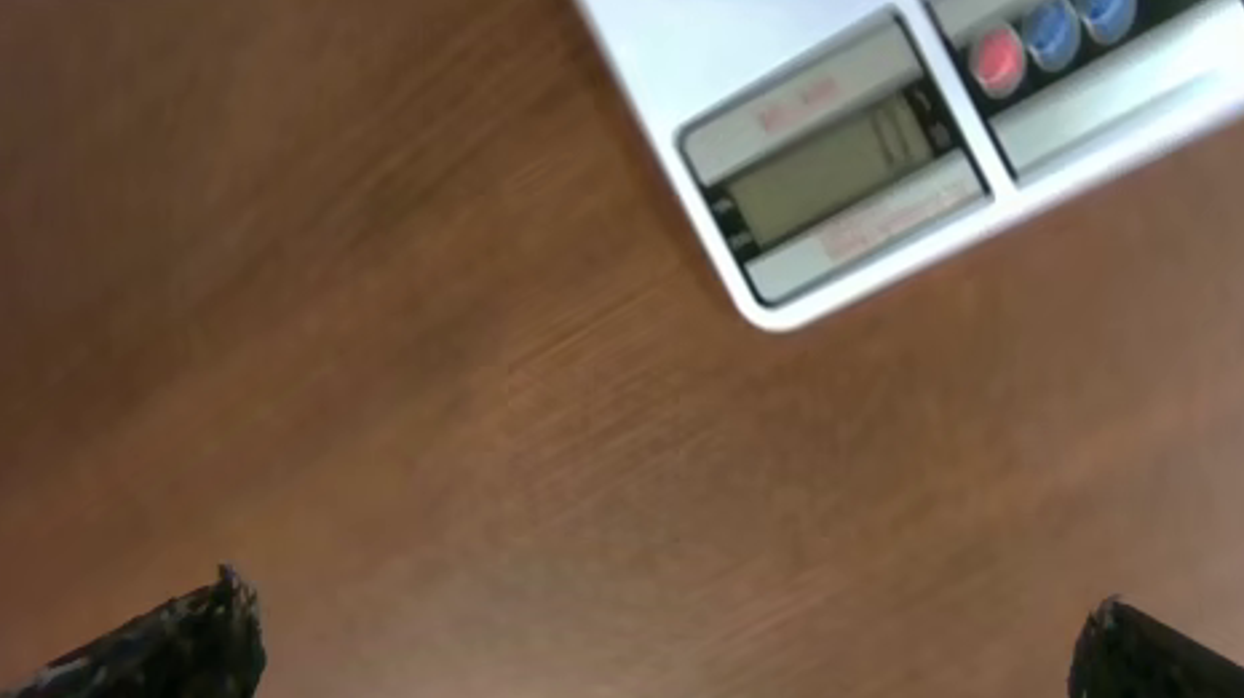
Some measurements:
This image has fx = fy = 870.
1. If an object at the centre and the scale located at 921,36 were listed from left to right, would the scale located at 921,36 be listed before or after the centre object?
After
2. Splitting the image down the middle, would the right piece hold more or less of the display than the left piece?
More
